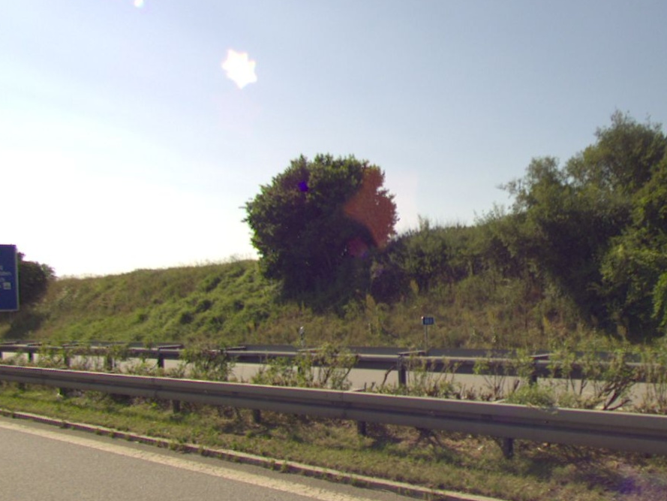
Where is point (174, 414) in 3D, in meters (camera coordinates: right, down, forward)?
(-2.32, 2.36, 11.25)

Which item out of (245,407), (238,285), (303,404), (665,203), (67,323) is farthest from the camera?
(67,323)

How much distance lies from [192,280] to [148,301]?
3.50m

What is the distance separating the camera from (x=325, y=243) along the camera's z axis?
38.6 meters

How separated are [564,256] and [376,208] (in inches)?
613

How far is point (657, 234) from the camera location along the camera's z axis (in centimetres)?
2317

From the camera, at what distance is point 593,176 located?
2755 centimetres

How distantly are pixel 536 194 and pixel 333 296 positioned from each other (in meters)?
11.6

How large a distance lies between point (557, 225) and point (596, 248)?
5.11 ft

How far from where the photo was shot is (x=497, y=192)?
93.3 feet

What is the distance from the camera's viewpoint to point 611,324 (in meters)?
24.0

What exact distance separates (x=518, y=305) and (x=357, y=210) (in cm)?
1278

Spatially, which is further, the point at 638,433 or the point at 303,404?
the point at 303,404

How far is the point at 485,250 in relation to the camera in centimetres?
3151

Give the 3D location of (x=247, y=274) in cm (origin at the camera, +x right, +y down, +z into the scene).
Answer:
(-526, 151, 4800)

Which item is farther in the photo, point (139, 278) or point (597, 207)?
point (139, 278)

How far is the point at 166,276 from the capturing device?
57.0m

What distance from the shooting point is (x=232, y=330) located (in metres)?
41.0

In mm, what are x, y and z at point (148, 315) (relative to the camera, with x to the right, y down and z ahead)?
(-12037, 4227, 50904)

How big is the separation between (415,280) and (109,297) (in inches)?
1331

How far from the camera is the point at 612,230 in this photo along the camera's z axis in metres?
25.6

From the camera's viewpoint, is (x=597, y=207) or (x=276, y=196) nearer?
(x=597, y=207)

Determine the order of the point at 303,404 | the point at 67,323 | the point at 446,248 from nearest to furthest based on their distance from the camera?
the point at 303,404 < the point at 446,248 < the point at 67,323
